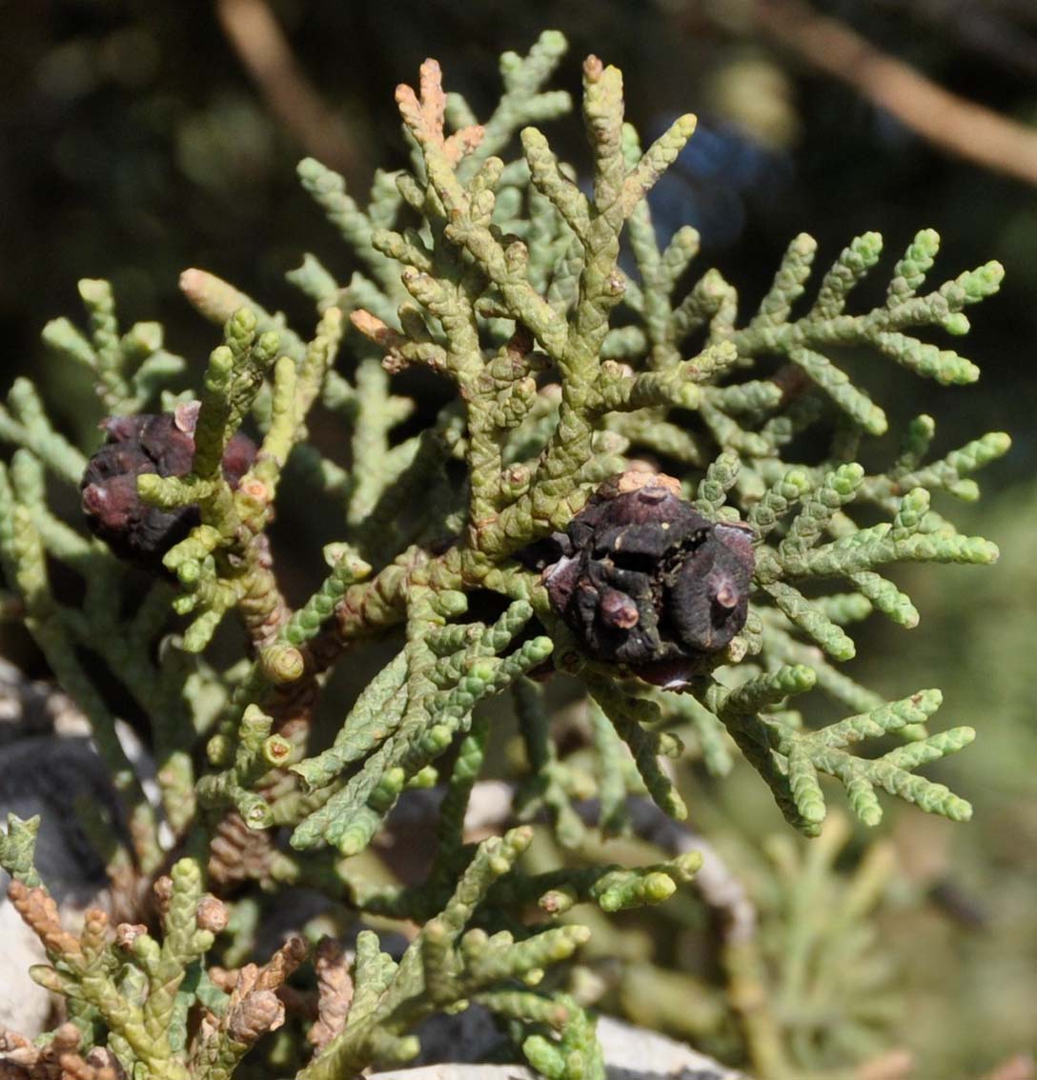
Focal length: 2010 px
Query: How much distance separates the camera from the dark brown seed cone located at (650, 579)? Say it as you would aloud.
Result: Eleven centimetres.
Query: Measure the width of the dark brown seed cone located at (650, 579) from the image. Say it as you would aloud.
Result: One centimetre.
